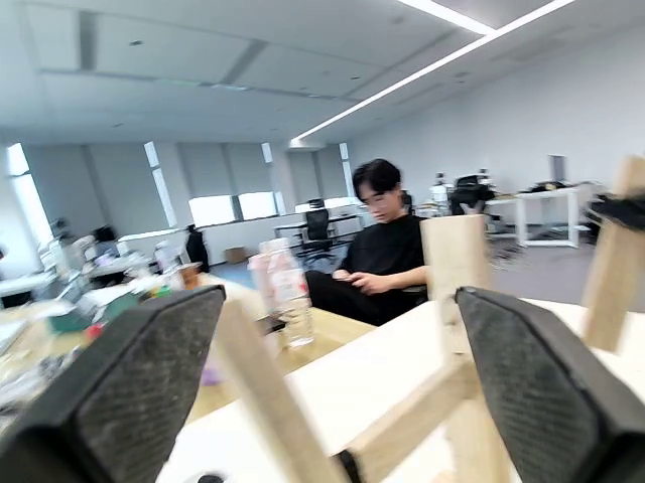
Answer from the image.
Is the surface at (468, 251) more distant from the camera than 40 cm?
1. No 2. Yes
1. No

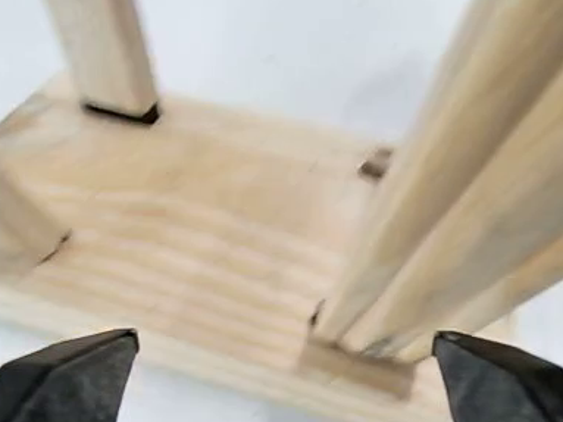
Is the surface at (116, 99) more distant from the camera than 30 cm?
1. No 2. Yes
1. No

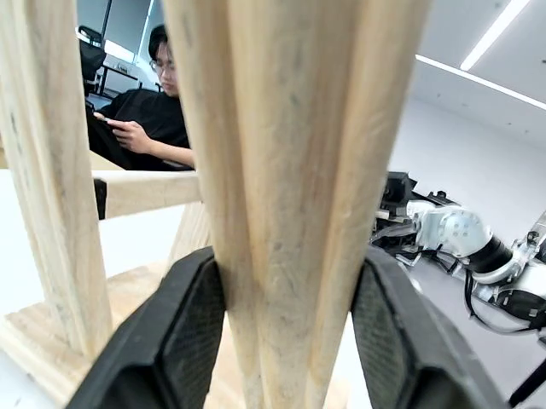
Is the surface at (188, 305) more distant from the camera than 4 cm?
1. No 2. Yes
2. Yes

